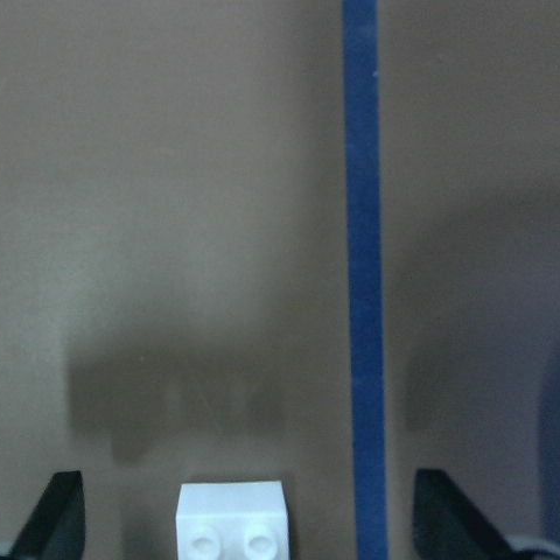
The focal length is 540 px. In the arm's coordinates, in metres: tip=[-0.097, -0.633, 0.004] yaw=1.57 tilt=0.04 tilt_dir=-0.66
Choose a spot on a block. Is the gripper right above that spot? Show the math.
Block: at (231, 518)
Going straight down, the gripper lands at: (250, 464)
Error right in the image ≈ -0.006 m
Error up in the image ≈ -0.009 m
Image right, in the arm's axes = (cos(yaw), sin(yaw)) = (cos(1.57), sin(1.57)) = (0.001, 1.000)
Image up, in the arm's axes = (-sin(yaw), cos(yaw)) = (-1.000, 0.001)
Move = error right * image right + error up * image up = -0.006 * (0.001, 1.000) + (-0.009) * (-1.000, 0.001) = (0.009, -0.006) m
New position = tip + move = (-0.097, -0.633) + (0.009, -0.006) = (-0.088, -0.639) m
Length of the move = sqrt(0.009^2 + (-0.006)^2) = 0.011 m
Lined up (within 0.02 m)? 0.011 < 0.02, so yes
